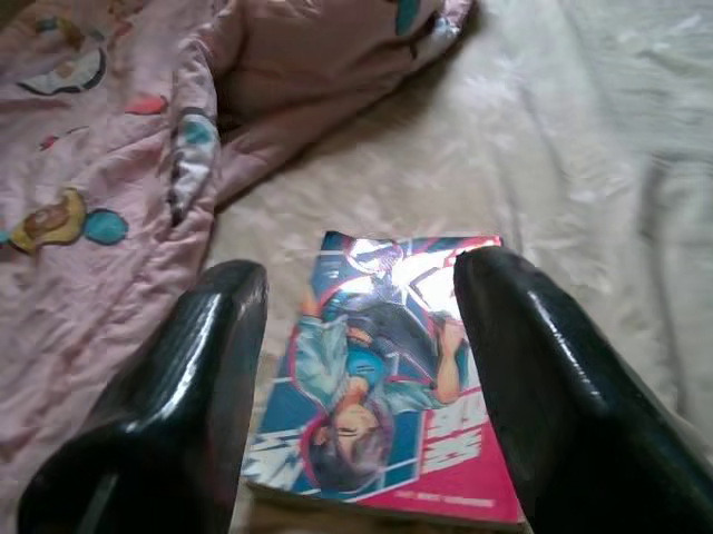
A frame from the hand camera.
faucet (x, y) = faucet not visible
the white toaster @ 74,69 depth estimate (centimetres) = no white toaster visible
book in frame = yep
